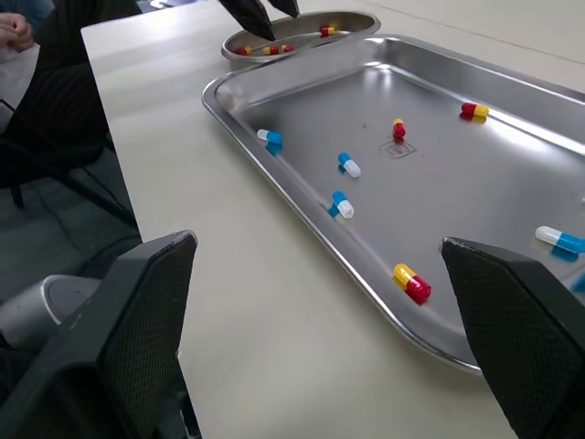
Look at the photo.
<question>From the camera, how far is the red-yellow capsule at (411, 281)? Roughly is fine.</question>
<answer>16 centimetres or so.</answer>
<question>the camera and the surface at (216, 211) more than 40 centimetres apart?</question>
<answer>nope</answer>
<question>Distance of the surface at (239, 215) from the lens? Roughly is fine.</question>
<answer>It's 22 centimetres away.</answer>
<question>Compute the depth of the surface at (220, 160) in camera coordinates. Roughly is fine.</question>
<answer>It's 27 centimetres away.</answer>
